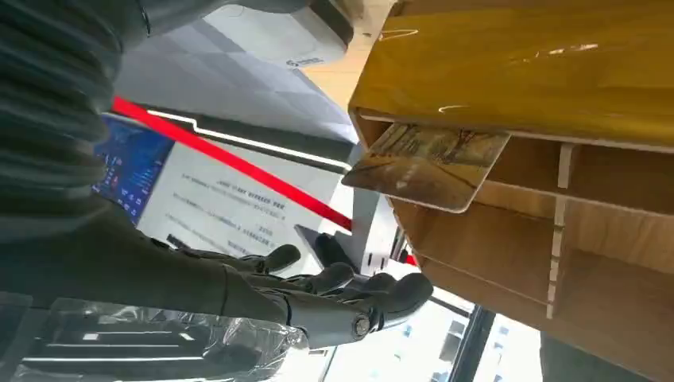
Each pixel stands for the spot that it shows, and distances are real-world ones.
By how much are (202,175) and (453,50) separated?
4.453 metres

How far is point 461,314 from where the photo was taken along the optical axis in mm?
3262

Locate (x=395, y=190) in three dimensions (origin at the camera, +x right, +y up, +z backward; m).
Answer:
(0.022, 0.001, -0.130)

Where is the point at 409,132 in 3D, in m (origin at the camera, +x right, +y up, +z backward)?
(0.033, 0.028, -0.156)

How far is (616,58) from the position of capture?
0.115 meters

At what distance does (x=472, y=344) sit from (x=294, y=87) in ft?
8.749

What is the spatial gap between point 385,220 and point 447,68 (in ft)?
3.985

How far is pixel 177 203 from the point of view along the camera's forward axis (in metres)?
4.354

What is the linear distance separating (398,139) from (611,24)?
0.085m

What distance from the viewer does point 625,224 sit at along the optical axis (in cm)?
19.2

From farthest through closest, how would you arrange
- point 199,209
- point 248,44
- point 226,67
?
point 199,209 > point 226,67 > point 248,44

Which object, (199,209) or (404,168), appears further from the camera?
(199,209)

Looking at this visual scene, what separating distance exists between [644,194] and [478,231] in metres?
0.125

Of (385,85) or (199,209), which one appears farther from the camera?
(199,209)

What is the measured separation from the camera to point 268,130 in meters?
3.905

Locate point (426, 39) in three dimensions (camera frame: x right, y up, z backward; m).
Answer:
(0.043, 0.075, -0.166)

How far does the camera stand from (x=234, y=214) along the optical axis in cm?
376.5

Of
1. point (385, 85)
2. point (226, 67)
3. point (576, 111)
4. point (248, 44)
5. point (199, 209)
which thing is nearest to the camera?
point (576, 111)

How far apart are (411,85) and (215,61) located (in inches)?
109.82

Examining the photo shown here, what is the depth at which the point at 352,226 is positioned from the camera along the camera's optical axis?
1.304 meters

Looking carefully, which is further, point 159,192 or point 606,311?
point 159,192

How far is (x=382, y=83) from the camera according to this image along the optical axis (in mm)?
174

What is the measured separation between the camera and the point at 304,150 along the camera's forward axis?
3537 millimetres
